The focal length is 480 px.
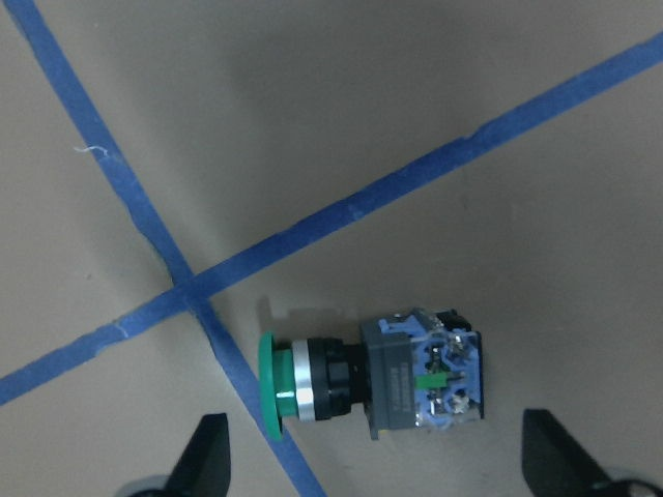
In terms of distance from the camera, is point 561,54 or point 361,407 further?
point 361,407

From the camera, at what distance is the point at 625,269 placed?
0.628ft

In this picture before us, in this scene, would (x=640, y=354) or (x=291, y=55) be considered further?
(x=640, y=354)

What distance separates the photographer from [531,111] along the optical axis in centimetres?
18.0

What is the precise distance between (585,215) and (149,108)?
6.71 inches

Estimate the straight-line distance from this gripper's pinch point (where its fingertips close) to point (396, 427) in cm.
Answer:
1.1

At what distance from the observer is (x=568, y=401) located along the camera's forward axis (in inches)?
7.90

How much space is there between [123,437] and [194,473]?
104 millimetres

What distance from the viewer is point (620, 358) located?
19.8 centimetres

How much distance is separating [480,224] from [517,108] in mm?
45

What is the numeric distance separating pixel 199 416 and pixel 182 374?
0.77 inches

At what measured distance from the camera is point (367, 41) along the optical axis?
17.3cm

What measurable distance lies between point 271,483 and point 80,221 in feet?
0.432

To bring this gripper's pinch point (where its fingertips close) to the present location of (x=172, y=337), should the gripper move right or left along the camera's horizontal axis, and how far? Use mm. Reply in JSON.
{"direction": "left", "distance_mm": 77}

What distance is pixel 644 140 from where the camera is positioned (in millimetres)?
183

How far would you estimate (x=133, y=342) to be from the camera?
19.1cm

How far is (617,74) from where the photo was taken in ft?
0.584

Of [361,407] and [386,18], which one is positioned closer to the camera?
[386,18]

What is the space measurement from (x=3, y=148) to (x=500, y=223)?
18.9 centimetres

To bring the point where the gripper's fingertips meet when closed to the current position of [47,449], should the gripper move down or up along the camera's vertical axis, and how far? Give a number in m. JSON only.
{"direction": "down", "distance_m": 0.025}

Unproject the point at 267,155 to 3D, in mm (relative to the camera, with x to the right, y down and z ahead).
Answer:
(-25, -35, 179)

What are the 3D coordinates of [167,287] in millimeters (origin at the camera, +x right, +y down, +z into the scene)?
(-65, 14, 187)

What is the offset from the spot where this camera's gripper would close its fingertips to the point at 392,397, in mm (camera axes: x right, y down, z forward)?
(7, -7, 4)

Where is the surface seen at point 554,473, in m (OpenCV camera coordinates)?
(0.057, 0.057, 0.123)

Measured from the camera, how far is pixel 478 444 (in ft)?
0.666
